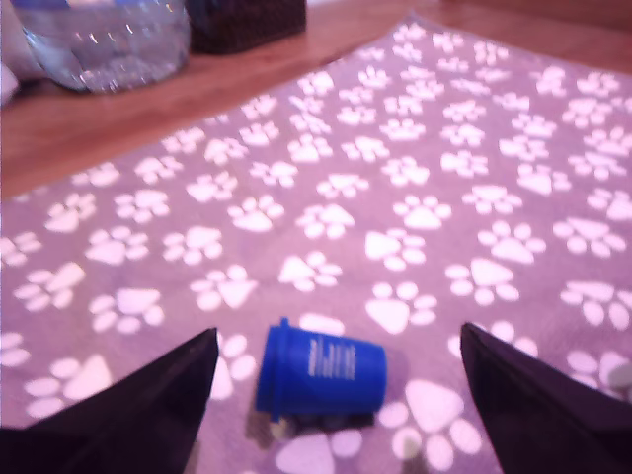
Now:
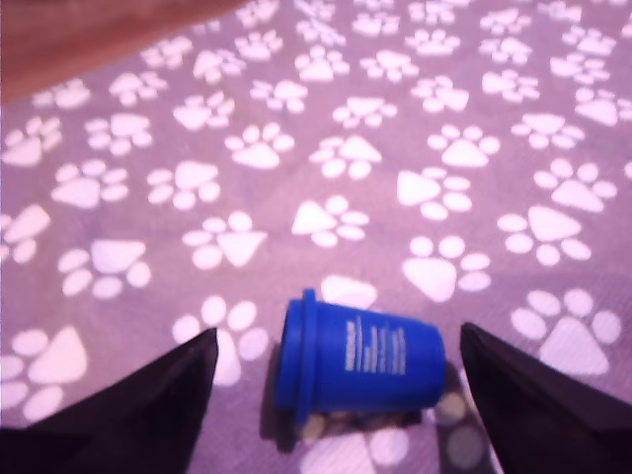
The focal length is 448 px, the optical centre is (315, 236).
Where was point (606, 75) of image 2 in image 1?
[546, 153]
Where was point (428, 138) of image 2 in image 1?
[393, 206]
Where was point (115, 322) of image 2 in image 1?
[133, 351]
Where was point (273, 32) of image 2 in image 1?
[271, 123]
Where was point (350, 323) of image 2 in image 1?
[313, 341]
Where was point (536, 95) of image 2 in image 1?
[485, 170]
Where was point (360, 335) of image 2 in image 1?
[321, 349]
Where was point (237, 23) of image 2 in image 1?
[242, 116]
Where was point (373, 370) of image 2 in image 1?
[330, 376]
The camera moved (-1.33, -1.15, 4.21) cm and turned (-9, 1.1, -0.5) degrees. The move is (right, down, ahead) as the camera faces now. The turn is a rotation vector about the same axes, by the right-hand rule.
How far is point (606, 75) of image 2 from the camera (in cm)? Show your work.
Same point in image 1: (546, 153)
Lens distortion: small
Corrected for the turn = (546, 153) rotated by (9, -1.1, 0.5) degrees = (546, 81)
Disparity in x = 546 - 606 = -60 px
Pixels from centre = 546 - 315 = 231 px
Depth = (focal length * move right - pixels from centre * move ahead) / disparity = (448 * (-1.33) - 231 * 4.21) / (-60) = (-595.84 - 972.51) / (-60) = -1568.35 / (-60) = 26.1 cm
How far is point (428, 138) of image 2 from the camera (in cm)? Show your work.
Same point in image 1: (393, 206)
Lens distortion: small
Corrected for the turn = (393, 206) rotated by (9, -1.1, 0.5) degrees = (386, 135)
Disparity in x = 386 - 428 = -42 px
Pixels from centre = 386 - 315 = 71 px
Depth = (focal length * move right - pixels from centre * move ahead) / disparity = (448 * (-1.33) - 71 * 4.21) / (-42) = (-595.84 - 298.91) / (-42) = -894.75 / (-42) = 21.3 cm
